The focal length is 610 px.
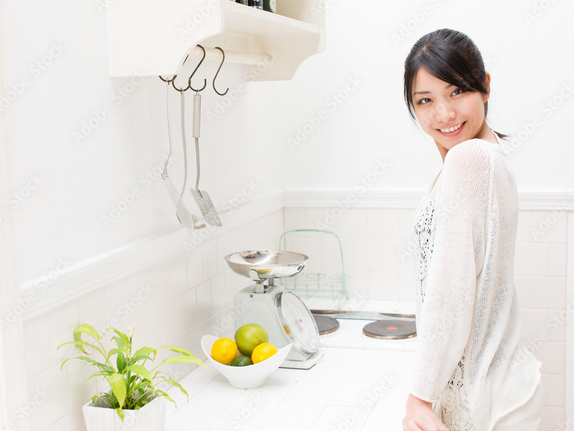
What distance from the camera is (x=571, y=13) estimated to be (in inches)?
81.9

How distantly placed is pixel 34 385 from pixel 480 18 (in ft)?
6.10

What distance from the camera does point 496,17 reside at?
2.15 meters

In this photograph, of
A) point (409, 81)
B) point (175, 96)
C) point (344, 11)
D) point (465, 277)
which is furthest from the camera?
point (344, 11)

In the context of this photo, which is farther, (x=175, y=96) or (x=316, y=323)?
(x=316, y=323)

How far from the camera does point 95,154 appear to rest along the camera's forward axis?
4.30ft

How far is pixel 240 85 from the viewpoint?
2.03m

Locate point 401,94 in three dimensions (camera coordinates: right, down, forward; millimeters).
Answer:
(430, -455, 2286)

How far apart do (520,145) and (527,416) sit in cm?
131

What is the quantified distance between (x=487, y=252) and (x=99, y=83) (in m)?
0.87

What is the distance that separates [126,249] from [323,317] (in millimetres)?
931

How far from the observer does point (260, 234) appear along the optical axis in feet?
7.34

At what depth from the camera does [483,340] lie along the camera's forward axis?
109 centimetres

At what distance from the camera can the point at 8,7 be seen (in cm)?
106

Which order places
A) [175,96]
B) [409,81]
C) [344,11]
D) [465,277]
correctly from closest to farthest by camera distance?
[465,277] < [409,81] < [175,96] < [344,11]

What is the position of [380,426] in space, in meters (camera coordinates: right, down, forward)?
(0.20, 0.46, 1.33)

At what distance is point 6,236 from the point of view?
3.39 feet

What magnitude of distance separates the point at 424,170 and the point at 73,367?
4.95ft

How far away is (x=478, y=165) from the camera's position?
3.33 ft

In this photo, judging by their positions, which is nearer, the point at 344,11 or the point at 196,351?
the point at 196,351

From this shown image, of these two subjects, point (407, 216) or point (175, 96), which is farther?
point (407, 216)

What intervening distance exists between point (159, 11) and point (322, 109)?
3.76 ft

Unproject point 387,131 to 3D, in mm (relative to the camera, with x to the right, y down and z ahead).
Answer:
(384, -320, 2327)
